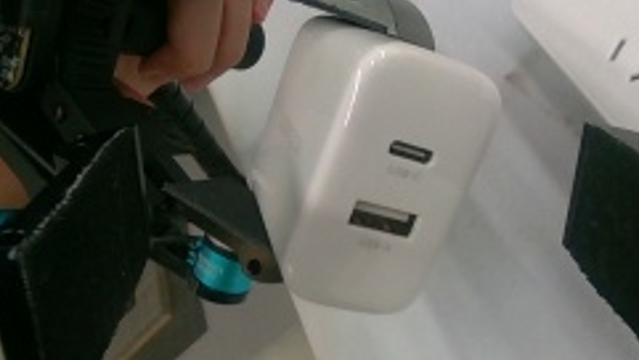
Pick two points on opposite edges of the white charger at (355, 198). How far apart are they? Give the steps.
Actual size ≈ 4.9 cm
Edges: (320, 304), (408, 43)
Size in the image = √((408 − 320)² + (304 − 43)²) = 275 px
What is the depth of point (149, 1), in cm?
18.5
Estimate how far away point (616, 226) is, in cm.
9.6
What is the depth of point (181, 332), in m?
1.617
